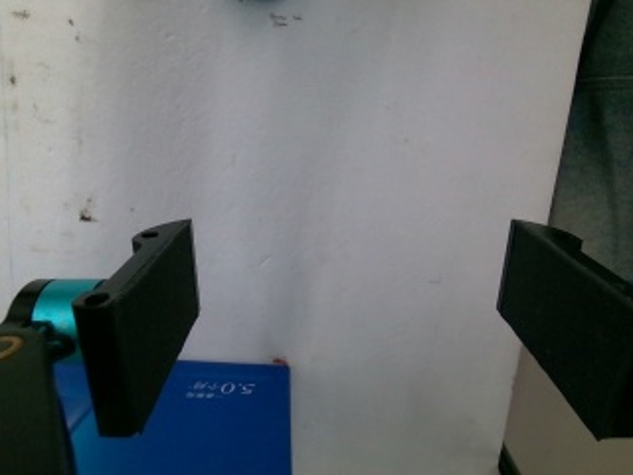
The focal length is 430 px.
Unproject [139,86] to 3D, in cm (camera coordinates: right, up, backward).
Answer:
(-9.0, 7.7, -21.7)

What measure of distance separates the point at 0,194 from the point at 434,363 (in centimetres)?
26.0

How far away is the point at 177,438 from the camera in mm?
183

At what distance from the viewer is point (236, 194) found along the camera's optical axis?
232 mm

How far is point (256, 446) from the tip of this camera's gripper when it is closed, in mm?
113

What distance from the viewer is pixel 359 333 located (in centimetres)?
25.3

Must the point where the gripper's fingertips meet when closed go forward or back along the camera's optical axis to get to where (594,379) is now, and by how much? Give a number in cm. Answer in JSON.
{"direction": "back", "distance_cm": 3.8}

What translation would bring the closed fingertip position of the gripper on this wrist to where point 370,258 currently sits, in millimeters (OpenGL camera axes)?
(22, -4, -131)

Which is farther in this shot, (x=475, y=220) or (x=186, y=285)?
(x=475, y=220)

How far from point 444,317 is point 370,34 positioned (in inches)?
6.40

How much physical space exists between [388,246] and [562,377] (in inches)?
6.35

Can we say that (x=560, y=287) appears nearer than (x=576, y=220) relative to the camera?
Yes

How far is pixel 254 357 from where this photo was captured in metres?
0.25

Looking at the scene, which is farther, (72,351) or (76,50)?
(76,50)

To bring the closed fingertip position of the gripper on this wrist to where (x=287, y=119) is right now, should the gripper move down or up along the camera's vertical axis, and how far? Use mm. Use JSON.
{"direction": "up", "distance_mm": 69}

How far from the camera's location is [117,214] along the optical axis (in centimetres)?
23.0

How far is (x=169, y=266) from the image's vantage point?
0.09 m

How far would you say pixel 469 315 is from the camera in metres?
0.26

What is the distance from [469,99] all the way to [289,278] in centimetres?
13.8

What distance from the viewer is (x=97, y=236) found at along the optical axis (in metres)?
0.23

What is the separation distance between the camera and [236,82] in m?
0.22

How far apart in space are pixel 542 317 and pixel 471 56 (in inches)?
7.04

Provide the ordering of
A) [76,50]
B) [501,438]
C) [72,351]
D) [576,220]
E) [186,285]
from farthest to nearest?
1. [576,220]
2. [501,438]
3. [76,50]
4. [186,285]
5. [72,351]

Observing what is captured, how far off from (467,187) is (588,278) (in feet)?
0.56

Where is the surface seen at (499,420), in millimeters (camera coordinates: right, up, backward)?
(116, -116, -271)

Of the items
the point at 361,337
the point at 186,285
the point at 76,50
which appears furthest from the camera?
the point at 361,337

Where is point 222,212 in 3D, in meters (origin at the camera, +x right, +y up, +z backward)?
(-0.051, 0.013, -0.233)
